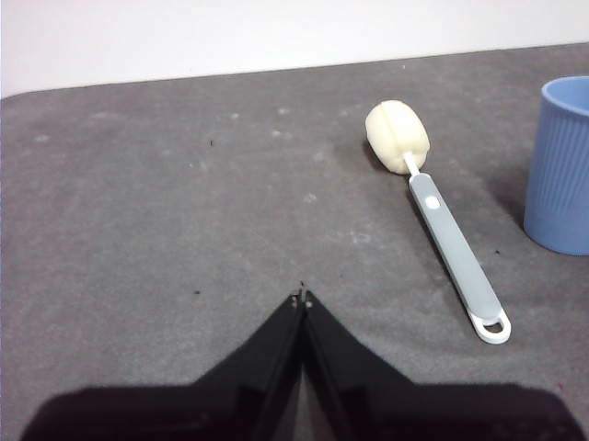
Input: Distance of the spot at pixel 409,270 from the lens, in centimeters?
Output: 29.5 cm
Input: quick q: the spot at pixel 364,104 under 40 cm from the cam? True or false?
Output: false
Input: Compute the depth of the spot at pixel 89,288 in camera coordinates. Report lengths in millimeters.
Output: 293 mm
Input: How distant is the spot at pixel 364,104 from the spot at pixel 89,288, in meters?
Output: 0.412 m
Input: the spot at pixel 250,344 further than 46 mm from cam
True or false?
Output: true
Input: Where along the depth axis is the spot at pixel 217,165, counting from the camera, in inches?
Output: 17.1 in
